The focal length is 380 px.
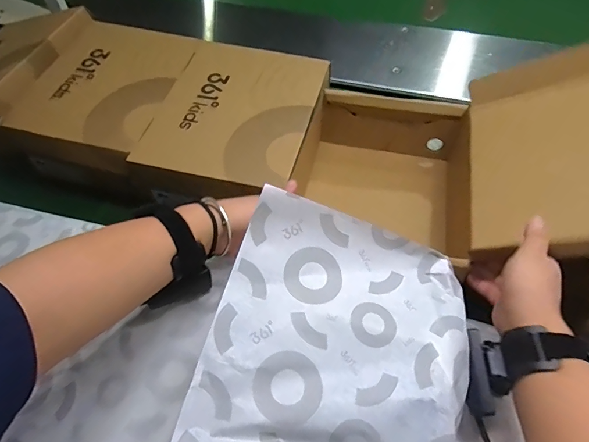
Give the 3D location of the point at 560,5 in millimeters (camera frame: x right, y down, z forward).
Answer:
(1154, -937, 1667)

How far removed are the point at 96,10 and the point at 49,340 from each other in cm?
94.4

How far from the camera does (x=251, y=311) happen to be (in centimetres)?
29.0

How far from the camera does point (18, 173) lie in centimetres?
63.3

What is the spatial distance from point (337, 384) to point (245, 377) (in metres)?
0.066

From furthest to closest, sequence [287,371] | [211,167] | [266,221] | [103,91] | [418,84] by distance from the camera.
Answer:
[418,84] > [103,91] > [211,167] > [266,221] > [287,371]

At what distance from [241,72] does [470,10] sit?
171.0cm

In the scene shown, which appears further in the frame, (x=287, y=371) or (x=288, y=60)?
(x=288, y=60)

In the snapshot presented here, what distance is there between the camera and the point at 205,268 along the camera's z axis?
0.388 m

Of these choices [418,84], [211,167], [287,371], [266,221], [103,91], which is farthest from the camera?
[418,84]

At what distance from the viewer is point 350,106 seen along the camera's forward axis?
621mm

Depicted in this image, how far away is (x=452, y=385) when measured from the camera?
10.95 inches

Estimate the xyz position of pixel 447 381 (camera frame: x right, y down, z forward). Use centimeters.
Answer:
(11.1, 11.7, 27.8)

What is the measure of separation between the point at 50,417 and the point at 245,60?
552 millimetres

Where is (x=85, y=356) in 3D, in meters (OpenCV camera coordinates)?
(-0.210, 0.136, 0.376)

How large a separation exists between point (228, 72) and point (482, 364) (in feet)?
1.773

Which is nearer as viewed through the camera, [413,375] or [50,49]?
[413,375]

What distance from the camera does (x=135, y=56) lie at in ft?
2.079

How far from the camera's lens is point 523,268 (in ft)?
1.100

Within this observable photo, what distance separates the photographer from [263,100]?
0.595 metres

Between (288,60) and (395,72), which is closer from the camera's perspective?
(288,60)

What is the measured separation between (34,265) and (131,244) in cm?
6.8

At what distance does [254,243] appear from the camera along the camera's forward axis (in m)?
0.311
